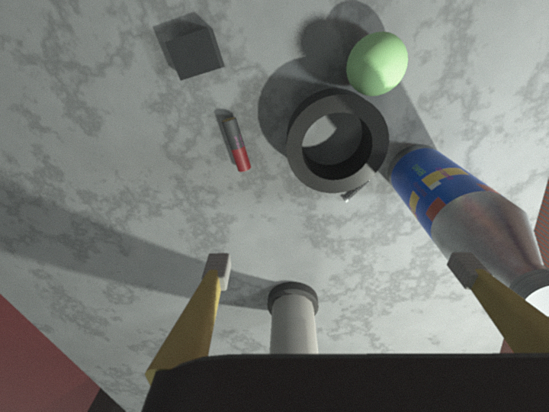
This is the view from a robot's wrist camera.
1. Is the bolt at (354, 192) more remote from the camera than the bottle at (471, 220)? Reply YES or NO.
YES
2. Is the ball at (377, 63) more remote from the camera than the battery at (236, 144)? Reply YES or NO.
NO
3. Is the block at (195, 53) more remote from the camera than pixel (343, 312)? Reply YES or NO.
NO
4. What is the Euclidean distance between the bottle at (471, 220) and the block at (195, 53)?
Roughly 29.6 cm
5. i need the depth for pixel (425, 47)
Roughly 28.3 cm
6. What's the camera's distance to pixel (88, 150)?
Roughly 35.9 cm
